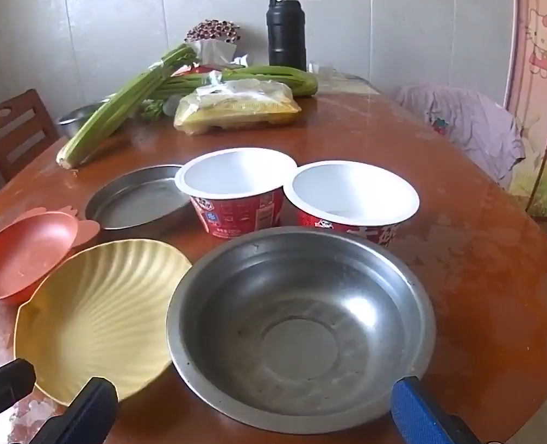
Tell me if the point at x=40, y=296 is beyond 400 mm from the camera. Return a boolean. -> False
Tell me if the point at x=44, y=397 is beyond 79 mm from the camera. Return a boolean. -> True
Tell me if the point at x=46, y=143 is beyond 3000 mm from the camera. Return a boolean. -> False
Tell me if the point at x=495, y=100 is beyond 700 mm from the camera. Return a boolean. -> True
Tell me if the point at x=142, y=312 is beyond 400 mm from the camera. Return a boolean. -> False
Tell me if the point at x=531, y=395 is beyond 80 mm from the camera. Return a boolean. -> True
